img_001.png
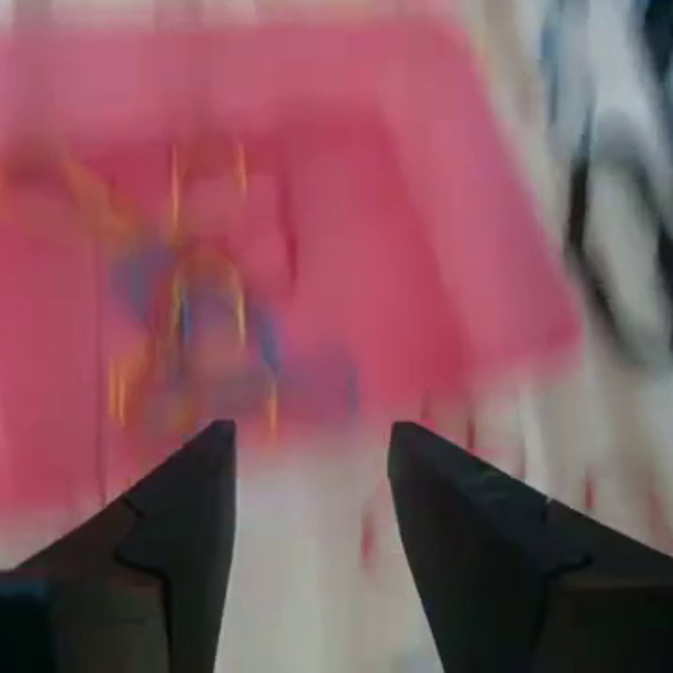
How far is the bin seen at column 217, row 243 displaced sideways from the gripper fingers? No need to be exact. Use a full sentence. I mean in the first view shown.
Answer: The horizontal offset in the image from the tool tip to the bin seen at column 217, row 243 is 3 centimetres to the left.
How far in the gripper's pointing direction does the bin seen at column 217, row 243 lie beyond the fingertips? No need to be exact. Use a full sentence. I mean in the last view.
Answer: The approach depth from the fingertips to the bin seen at column 217, row 243 is about 20 centimetres.
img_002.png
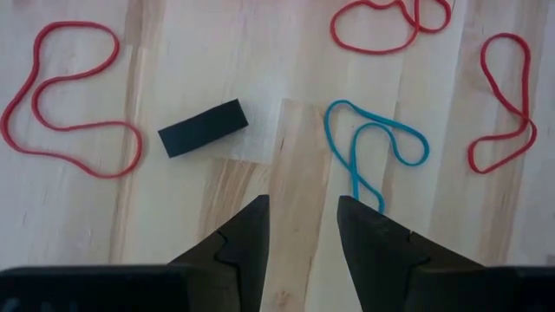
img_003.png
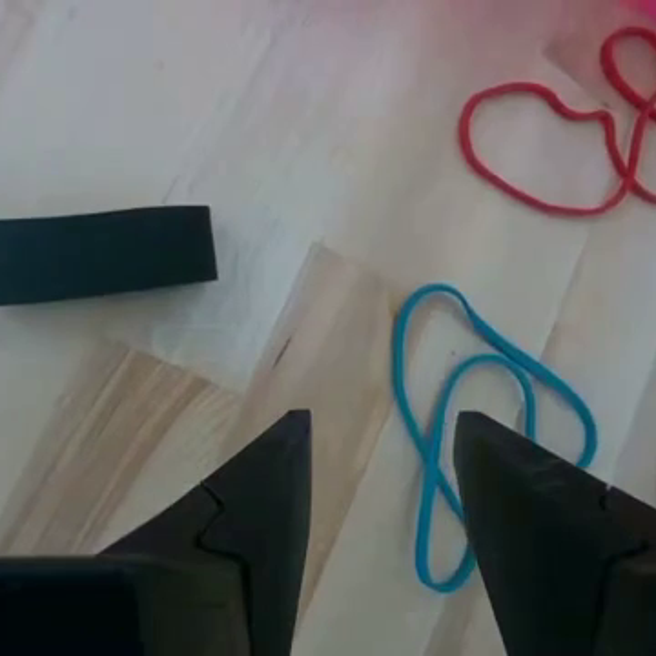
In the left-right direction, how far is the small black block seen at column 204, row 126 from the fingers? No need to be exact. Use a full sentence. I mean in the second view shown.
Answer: The sideways correction needed to align the end effector with the small black block seen at column 204, row 126 is 6 centimetres to the left.
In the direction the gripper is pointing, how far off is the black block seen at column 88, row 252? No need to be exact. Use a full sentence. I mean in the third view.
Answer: Along where the gripper points, the separation between its tips and the black block seen at column 88, row 252 is 4 centimetres.
